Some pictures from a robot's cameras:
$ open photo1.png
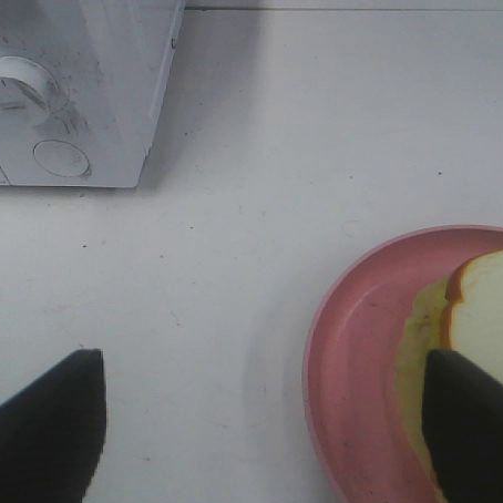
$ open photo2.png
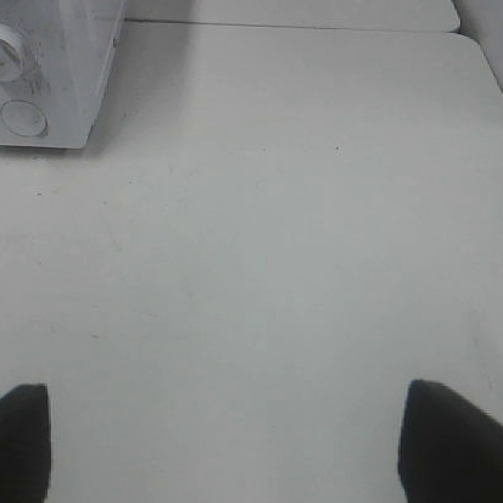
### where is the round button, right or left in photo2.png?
left

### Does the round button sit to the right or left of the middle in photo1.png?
left

